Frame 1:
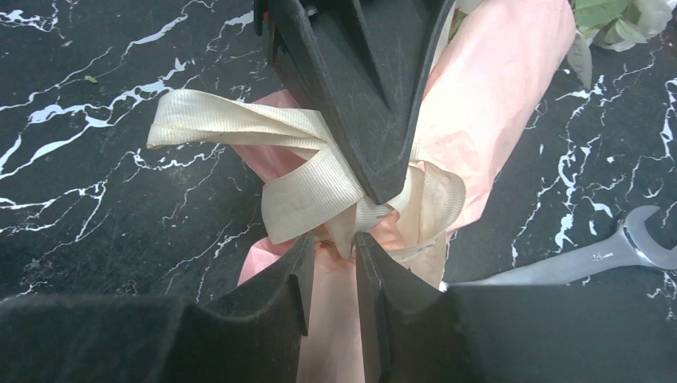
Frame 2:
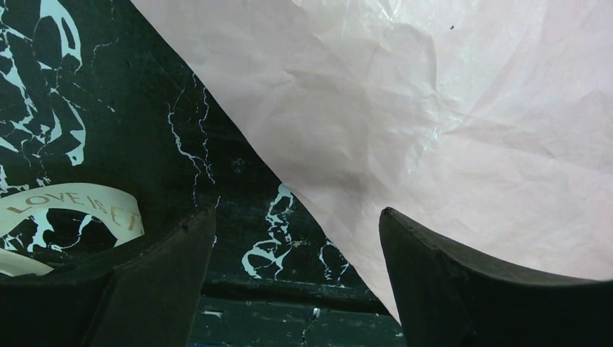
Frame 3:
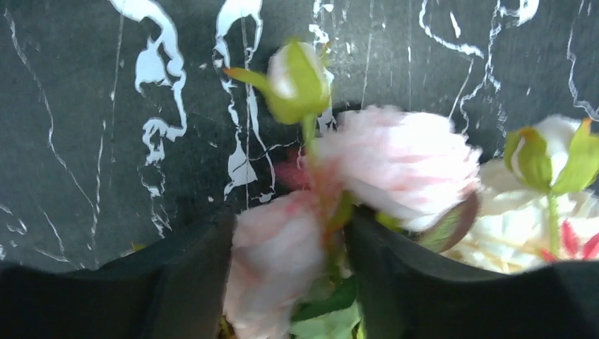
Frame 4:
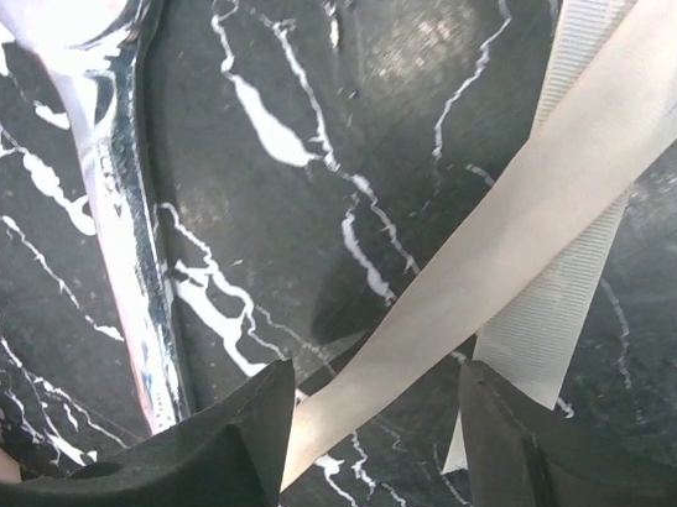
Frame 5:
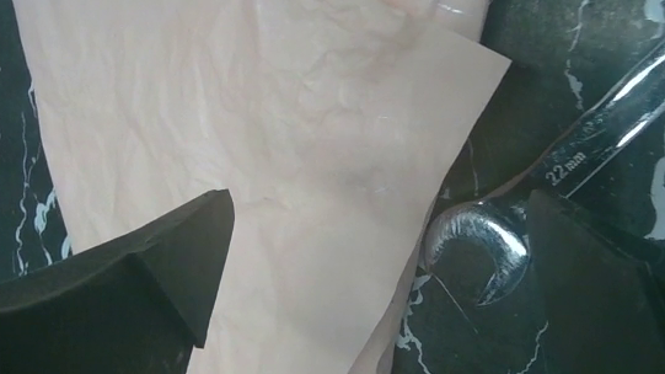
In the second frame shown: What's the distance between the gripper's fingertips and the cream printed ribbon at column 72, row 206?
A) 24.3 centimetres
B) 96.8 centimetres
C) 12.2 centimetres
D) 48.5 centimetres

C

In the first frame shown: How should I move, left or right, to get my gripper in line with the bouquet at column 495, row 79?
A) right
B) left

A

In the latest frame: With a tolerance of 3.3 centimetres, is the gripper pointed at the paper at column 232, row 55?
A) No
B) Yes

A

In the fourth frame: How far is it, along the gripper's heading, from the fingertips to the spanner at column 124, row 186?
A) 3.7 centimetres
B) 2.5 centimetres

A

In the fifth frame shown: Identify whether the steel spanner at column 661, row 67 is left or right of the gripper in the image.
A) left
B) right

B

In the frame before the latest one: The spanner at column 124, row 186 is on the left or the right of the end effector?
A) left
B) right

A

